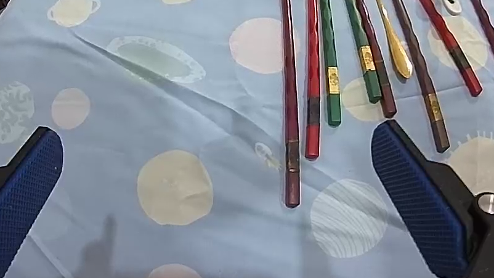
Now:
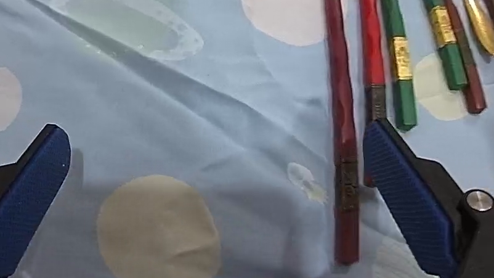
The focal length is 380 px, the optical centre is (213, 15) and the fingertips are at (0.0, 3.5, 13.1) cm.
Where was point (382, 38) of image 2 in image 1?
[320, 68]
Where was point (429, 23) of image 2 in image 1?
[358, 57]
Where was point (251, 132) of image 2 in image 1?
[233, 125]
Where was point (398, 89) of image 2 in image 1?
[329, 100]
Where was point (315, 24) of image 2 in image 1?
[277, 61]
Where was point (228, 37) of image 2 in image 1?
[221, 69]
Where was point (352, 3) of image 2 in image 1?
[303, 46]
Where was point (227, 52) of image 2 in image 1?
[220, 78]
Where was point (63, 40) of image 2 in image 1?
[115, 71]
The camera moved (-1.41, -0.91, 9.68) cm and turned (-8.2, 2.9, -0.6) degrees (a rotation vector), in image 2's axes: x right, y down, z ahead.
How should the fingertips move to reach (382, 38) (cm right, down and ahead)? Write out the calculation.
Match in image 1: (320, 68)
Lens distortion: too large to triangulate
Depth by eye ≈ 15.5 cm
Right of the camera ≈ 7.4 cm
Down from the camera ≈ 1.0 cm
From the fingertips = (right, down, depth) − fingertips = (7.4, 1.0, 15.5) − (0.0, 3.5, 13.1) = (7.4, -2.5, 2.4) cm
Would closing now pinch that exact spot? no
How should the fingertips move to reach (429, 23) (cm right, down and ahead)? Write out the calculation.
Match in image 1: (358, 57)
Lens distortion: too large to triangulate
Depth by eye ≈ 15.8 cm
Right of the camera ≈ 10.1 cm
Down from the camera ≈ 0.4 cm
From the fingertips = (right, down, depth) − fingertips = (10.1, 0.4, 15.8) − (0.0, 3.5, 13.1) = (10.1, -3.1, 2.7) cm
Would closing now pinch that exact spot? no
